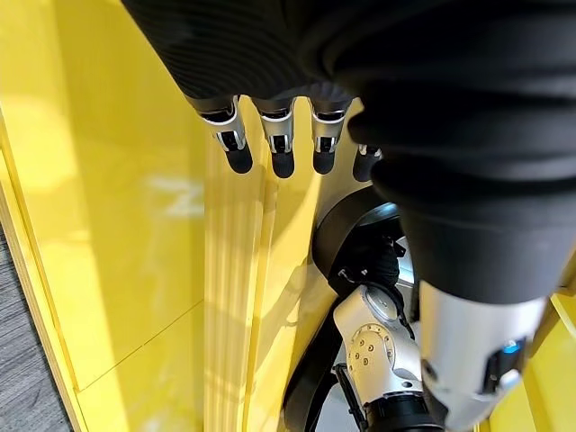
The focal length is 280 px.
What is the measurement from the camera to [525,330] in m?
0.07

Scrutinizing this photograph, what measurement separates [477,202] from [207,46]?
0.225 feet

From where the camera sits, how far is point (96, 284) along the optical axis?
42.4cm

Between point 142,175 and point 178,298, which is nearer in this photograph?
point 142,175

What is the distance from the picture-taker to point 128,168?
0.41m

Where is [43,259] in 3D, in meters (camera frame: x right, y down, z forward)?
(-0.304, 0.033, 0.341)

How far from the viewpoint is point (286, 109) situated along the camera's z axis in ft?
0.45

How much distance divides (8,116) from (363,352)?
41.2cm

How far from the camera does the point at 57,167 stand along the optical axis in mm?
326

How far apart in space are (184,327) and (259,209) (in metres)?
0.58

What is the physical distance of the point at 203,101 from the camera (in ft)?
0.33

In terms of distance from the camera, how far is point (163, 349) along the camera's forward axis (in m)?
0.62

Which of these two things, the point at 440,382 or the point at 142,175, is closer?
the point at 440,382

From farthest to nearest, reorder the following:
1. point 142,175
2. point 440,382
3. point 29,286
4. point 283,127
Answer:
point 142,175 > point 29,286 > point 283,127 > point 440,382

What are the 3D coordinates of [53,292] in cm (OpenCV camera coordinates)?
(-31.1, 7.7, 36.3)

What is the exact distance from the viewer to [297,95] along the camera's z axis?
0.10 meters

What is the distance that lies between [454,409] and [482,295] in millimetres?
47

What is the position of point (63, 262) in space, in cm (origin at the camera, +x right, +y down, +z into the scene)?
(-30.0, 3.9, 36.6)

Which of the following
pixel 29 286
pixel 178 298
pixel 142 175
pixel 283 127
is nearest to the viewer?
pixel 283 127

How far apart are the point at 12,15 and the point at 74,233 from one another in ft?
0.77

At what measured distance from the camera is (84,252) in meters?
0.39

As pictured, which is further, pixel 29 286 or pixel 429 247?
pixel 29 286
